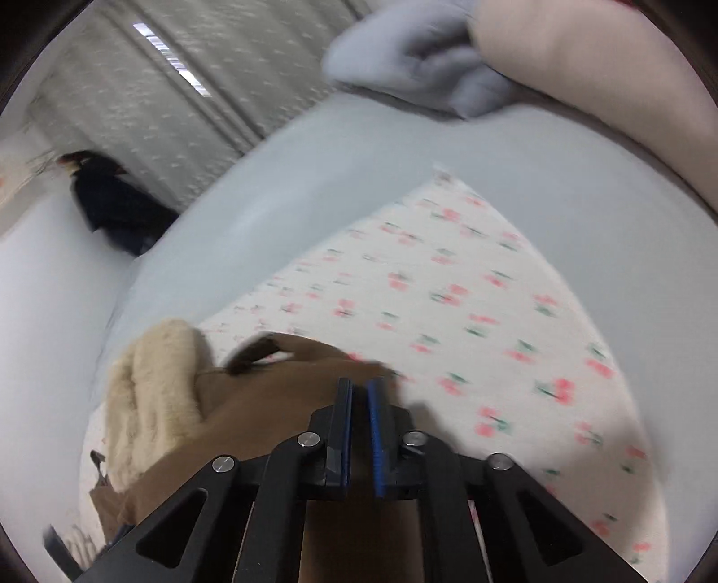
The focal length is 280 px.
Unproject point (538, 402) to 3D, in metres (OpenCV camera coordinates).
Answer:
(0.088, 0.046, 0.111)

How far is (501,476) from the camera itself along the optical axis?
0.192 ft

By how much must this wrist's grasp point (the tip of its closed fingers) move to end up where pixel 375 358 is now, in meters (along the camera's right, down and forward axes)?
(0.008, -0.006, 0.040)

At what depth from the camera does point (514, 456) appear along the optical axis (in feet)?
0.34

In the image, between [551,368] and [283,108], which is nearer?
[551,368]

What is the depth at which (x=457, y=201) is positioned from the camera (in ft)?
0.69

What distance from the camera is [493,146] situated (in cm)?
23.4

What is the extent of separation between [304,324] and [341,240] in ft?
0.31

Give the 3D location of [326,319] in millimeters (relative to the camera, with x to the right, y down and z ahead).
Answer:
(-26, 8, 206)

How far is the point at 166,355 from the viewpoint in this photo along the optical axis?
0.735 ft

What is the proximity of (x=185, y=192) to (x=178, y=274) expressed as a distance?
1.73 m

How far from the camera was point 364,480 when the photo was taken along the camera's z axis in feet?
0.32

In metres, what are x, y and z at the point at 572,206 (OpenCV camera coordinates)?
(0.159, -0.077, 0.154)

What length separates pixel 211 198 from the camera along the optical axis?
2.416ft

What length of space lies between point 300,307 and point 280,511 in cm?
18.9

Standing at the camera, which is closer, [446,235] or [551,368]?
[551,368]

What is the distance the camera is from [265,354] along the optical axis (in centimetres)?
19.1

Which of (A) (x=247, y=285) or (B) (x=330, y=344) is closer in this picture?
(B) (x=330, y=344)

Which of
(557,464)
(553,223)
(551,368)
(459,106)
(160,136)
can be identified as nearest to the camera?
(557,464)

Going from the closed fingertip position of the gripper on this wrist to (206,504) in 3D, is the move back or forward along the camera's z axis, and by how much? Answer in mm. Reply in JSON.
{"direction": "back", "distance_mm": 82}

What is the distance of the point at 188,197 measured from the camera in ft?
5.65

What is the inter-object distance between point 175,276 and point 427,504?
2.098 feet

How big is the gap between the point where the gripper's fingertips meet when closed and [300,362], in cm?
4.9

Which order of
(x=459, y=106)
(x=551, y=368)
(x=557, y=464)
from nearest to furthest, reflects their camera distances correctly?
(x=557, y=464) < (x=551, y=368) < (x=459, y=106)

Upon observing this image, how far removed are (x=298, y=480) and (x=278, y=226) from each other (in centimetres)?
35.0

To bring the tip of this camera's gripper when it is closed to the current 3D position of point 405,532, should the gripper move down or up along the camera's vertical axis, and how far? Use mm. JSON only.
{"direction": "down", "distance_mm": 59}

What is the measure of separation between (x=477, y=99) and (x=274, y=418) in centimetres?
39.7
